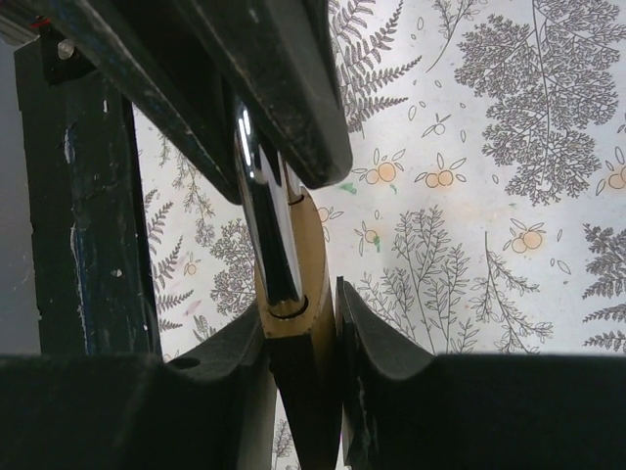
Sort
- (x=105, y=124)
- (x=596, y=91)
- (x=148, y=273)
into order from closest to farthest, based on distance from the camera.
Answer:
(x=596, y=91), (x=148, y=273), (x=105, y=124)

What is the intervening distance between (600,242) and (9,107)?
1.672 ft

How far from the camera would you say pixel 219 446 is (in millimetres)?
61

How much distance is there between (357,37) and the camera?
263mm

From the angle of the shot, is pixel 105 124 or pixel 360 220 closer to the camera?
pixel 360 220

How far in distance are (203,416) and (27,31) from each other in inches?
19.04

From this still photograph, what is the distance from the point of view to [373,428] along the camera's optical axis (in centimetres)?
6.2

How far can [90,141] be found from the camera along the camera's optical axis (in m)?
0.342

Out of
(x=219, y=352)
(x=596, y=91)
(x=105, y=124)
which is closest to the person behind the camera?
(x=219, y=352)

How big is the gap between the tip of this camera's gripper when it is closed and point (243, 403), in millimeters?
84

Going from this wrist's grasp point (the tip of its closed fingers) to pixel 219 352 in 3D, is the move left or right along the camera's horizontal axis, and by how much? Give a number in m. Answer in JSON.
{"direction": "left", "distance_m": 0.018}

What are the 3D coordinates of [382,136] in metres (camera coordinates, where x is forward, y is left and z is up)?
(0.252, -0.046, 0.067)

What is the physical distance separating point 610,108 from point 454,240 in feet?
0.363

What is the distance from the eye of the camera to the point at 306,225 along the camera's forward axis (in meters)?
0.089

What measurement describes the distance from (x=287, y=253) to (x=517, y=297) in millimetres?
197

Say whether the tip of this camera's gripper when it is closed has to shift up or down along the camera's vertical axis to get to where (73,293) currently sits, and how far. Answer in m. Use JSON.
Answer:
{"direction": "down", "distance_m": 0.028}

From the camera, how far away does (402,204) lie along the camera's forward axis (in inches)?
9.65

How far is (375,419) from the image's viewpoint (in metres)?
0.061

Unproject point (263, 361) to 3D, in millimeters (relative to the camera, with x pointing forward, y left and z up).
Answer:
(90, 12, -29)

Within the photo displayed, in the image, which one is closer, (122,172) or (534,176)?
(534,176)

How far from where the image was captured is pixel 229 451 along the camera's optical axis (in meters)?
0.066

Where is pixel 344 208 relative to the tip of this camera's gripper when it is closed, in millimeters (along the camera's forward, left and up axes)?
(108, -22, 40)

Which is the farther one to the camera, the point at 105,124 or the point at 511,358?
the point at 105,124

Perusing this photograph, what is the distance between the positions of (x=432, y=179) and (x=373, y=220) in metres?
0.045

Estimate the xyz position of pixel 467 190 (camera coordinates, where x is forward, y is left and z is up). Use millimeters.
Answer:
(233, -93, 30)

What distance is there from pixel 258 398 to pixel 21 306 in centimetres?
37.5

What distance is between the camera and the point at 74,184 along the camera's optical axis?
34.2 cm
